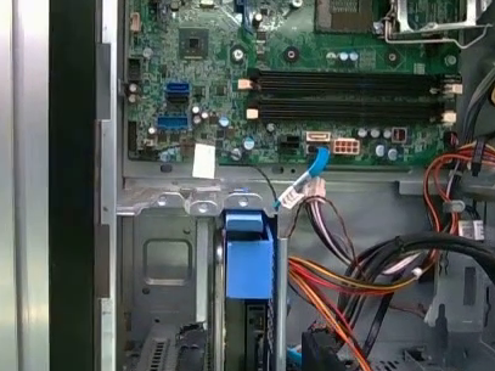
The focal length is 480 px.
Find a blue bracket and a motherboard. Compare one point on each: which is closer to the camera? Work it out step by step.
Blue bracket: at (249, 253), depth: about 21.6 cm
Motherboard: at (296, 4), depth: about 34.7 cm
Depths: 21.6 < 34.7
Closer to the camera: blue bracket
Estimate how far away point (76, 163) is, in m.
0.198
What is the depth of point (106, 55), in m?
0.202
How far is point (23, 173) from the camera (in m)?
0.370
